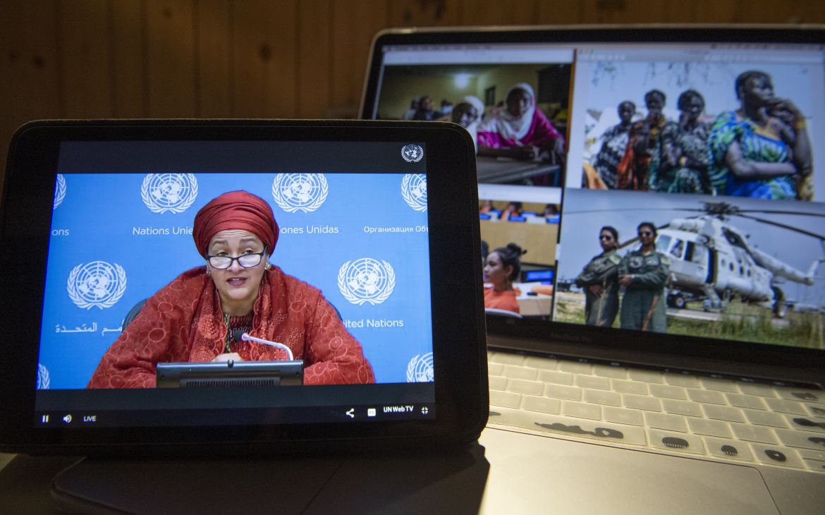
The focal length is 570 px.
Q1. Say the depth of the tablet screen at (197, 306). Reply in plain English.
A1. The z-distance from the camera to the tablet screen at (197, 306) is 23.5 centimeters.

Q2. What's the camera's distance to the laptop key at (675, 441)? Reply in plain English.
A2. The distance between the lens and the laptop key at (675, 441) is 24.0 centimeters.

Q3. Grasp planning: width of the tablet screen at (197, 306)? Reply in plain English.
A3. The width across the tablet screen at (197, 306) works out to 15.8 centimeters.

